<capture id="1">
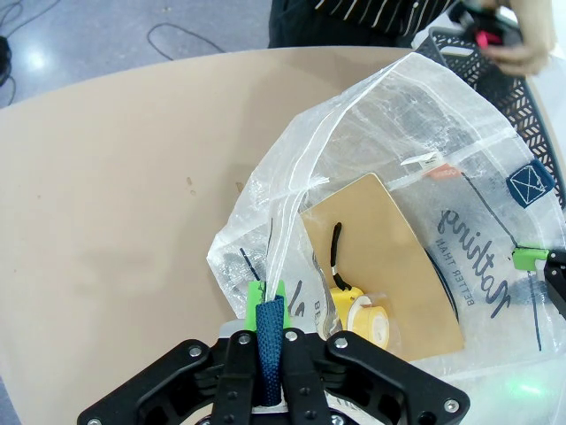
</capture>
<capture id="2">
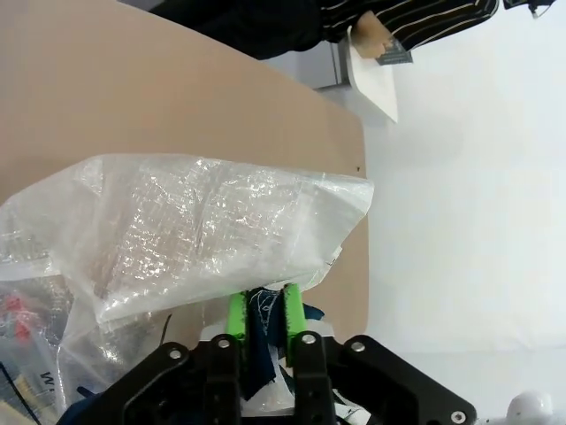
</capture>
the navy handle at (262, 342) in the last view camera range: 11.9 cm
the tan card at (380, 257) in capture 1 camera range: 22.6 cm
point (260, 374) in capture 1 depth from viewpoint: 10.0 cm
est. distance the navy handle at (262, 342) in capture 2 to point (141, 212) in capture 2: 7.3 cm
